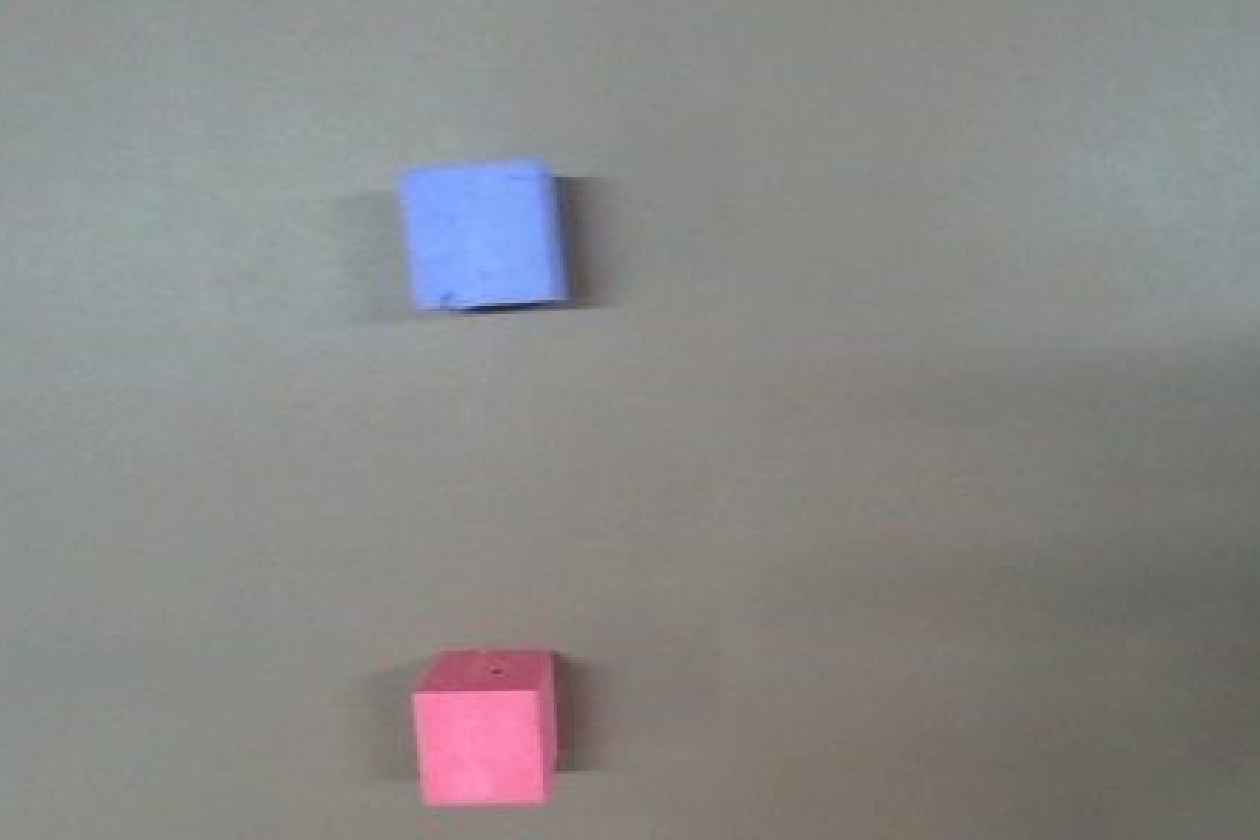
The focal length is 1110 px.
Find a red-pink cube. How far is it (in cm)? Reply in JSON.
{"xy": [484, 727], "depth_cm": 53.3}
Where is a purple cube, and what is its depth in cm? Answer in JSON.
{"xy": [484, 235], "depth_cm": 48.1}
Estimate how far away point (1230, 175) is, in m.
0.533
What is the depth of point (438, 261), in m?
0.484
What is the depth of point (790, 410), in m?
0.557
